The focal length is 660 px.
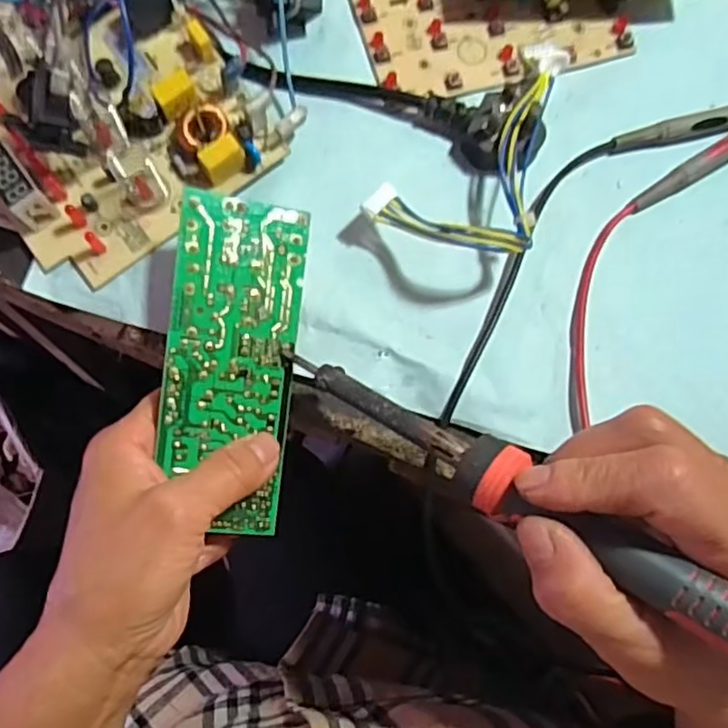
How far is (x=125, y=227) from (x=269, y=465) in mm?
131

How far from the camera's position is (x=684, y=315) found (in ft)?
1.03

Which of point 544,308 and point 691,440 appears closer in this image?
point 691,440

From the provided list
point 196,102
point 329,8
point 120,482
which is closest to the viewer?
point 120,482

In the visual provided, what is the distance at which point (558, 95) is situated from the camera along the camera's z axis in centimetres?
34.6

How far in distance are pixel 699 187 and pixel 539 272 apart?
0.276 feet

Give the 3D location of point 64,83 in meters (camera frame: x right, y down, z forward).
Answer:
(-0.123, -0.112, 0.272)

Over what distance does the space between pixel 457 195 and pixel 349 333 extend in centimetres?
8.8

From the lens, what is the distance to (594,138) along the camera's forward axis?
0.34 m

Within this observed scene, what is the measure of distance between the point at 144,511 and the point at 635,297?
23.4cm

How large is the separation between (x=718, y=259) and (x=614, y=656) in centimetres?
19.4

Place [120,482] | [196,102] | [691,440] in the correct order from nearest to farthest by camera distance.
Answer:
[691,440], [120,482], [196,102]

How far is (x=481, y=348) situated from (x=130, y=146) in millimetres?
186

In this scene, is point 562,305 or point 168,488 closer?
point 168,488

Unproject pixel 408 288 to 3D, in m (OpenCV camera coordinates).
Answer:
(0.019, -0.033, 0.309)

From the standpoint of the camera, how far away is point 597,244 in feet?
1.05

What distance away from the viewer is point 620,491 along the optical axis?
0.661ft

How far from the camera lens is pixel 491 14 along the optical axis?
1.148 feet

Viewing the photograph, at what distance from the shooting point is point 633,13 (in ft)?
1.17

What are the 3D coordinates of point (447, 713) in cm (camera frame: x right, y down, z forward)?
(4.0, 17.0, 30.4)

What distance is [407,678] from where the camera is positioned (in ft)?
1.57

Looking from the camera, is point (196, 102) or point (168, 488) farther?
point (196, 102)

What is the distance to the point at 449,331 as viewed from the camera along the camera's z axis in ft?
0.99
